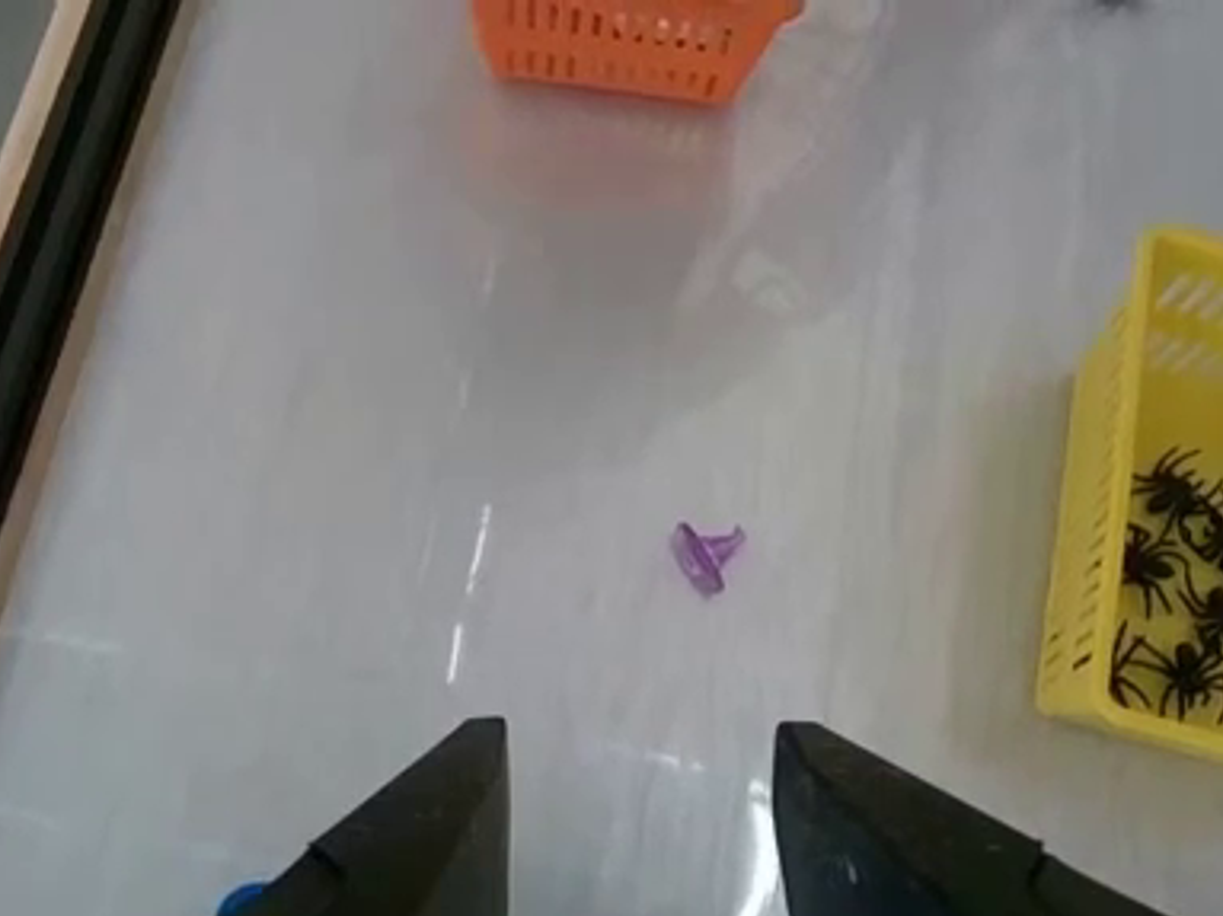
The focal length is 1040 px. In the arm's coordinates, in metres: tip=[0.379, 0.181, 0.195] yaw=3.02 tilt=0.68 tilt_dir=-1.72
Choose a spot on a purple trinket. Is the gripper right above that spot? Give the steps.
Purple trinket: pixel (704, 556)
Where the gripper would land: (575, 875)
Offset right in the picture ≈ 0.041 m
Offset up in the picture ≈ 0.096 m
Picture right, in the arm's axes = (cos(yaw), sin(yaw)) = (cos(3.02), sin(3.02)) = (-0.993, 0.121)
Picture up, in the arm's axes = (-sin(yaw), cos(yaw)) = (-0.121, -0.993)
Move = offset right * picture right + offset up * picture up = 0.041 * (-0.993, 0.121) + 0.096 * (-0.121, -0.993) = (-0.052, -0.090) m
New position = tip + move = (0.379, 0.181) + (-0.052, -0.090) = (0.327, 0.091) m
Length of the move = sqrt((-0.052)^2 + (-0.090)^2) = 0.104 m
Lined up (within 0.02 m)? 0.104 >= 0.02, so no
